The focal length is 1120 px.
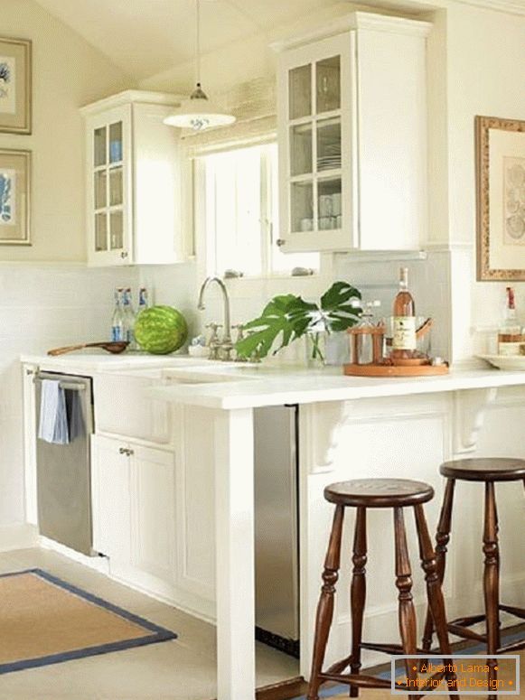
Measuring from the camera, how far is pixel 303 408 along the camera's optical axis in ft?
11.8

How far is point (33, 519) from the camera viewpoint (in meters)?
5.69

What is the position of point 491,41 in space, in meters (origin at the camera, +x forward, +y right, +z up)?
(4.27, 0.87, 1.17)

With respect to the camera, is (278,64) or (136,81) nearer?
(278,64)

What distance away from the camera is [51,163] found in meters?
5.84

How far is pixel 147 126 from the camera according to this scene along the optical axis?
5.54m

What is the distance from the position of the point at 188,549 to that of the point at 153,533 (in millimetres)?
307

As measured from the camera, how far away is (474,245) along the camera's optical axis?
4.20 meters

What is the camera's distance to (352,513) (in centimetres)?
372

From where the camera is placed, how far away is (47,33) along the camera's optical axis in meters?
5.79

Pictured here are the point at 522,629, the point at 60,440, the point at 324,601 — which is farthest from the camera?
the point at 60,440

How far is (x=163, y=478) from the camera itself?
4414 mm

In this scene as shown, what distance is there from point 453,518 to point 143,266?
2.69m

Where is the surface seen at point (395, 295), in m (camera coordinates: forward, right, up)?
(4.38, 0.52, 0.21)

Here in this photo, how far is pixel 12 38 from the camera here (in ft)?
18.6

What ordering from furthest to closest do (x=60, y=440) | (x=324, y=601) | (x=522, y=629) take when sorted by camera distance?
(x=60, y=440), (x=522, y=629), (x=324, y=601)

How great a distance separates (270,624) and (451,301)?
1340 mm

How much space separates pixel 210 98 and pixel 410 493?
270 cm

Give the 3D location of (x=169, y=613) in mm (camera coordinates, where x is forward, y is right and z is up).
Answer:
(4418, -366, -1037)

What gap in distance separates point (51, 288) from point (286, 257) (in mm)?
1471

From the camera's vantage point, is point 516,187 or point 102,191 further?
point 102,191

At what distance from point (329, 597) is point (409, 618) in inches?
10.2

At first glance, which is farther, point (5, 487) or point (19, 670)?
point (5, 487)
